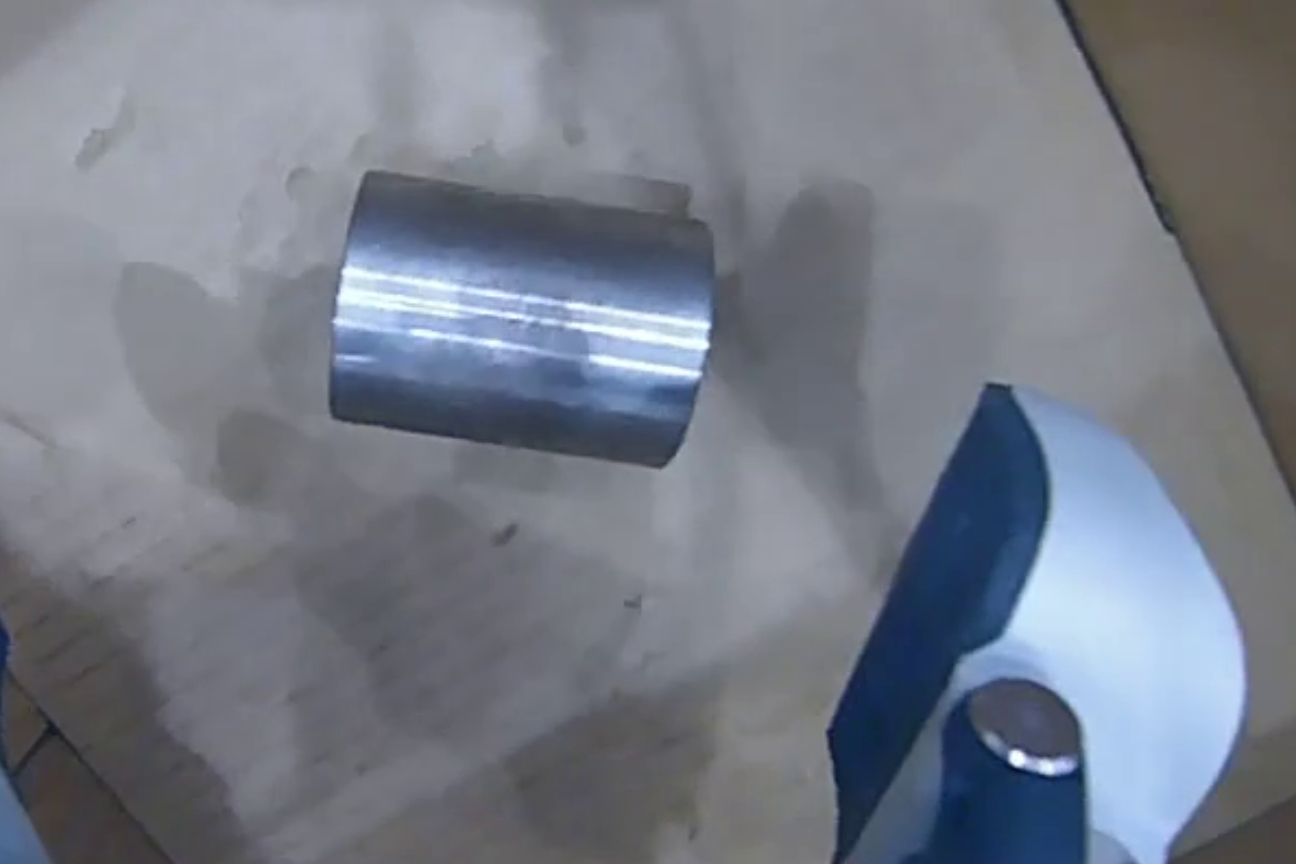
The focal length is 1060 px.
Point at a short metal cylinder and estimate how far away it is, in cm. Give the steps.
Position in the image: (520, 321)
Endpoints: (337, 290), (713, 344)
Size in pixels = √((713 − 337)² + (344 − 290)²) = 380 px
Real size ≈ 4.7 cm
Depth = focal length × real size / size in pixels = 1060 × 4.7 / 380 = 13.1 cm
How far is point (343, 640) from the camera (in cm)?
19.4
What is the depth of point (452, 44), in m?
0.167
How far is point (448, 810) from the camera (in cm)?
20.2
